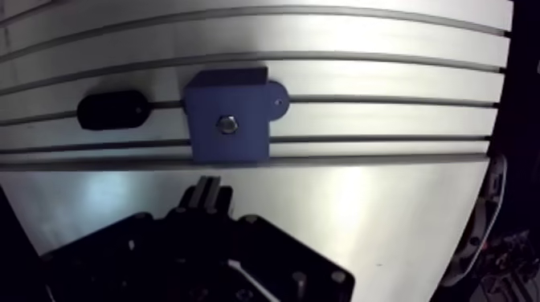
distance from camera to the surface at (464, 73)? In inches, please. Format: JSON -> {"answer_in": 12.2}
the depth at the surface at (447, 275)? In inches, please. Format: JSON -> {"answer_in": 18.9}
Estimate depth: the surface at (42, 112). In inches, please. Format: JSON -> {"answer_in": 13.6}
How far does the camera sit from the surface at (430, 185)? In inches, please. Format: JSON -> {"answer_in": 14.8}
